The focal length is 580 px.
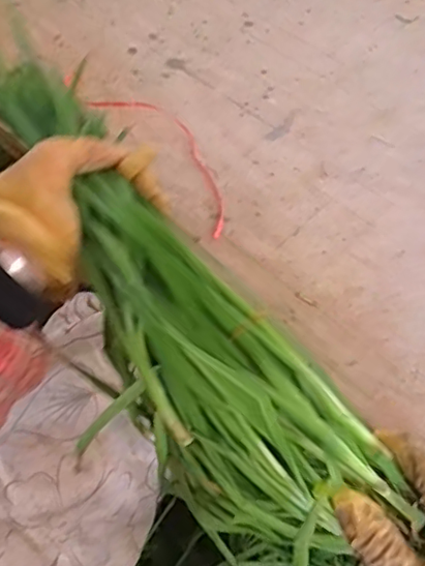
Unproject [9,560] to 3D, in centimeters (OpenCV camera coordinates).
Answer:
(-13.3, 18.2, 39.5)

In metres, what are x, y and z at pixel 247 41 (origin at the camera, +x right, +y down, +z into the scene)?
(0.043, -0.295, 0.708)

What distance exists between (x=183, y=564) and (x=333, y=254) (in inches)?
13.85

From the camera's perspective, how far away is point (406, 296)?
501mm

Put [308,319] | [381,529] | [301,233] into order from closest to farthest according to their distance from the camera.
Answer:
[381,529] → [308,319] → [301,233]

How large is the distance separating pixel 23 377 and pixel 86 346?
0.13m

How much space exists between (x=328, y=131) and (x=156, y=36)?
25.0 cm

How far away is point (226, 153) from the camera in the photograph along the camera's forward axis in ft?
1.95

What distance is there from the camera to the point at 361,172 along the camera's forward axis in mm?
590

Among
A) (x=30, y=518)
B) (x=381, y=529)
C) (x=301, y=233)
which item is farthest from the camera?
(x=301, y=233)

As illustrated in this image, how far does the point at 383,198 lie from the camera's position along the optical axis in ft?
1.86

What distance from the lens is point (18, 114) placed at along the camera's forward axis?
401 mm

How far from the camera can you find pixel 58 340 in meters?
0.44

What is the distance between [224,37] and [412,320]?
1.404ft

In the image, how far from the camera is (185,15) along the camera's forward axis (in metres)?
0.73

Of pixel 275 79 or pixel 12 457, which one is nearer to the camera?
pixel 12 457

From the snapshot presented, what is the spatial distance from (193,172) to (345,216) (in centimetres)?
15.5

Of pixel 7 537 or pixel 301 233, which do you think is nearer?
pixel 7 537

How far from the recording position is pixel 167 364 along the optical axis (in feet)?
1.02

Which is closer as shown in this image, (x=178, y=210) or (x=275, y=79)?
(x=178, y=210)

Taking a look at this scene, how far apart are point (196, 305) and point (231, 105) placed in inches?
14.91

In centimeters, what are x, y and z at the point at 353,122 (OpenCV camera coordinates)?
(15.4, -17.6, 63.0)

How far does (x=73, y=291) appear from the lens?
1.095 feet
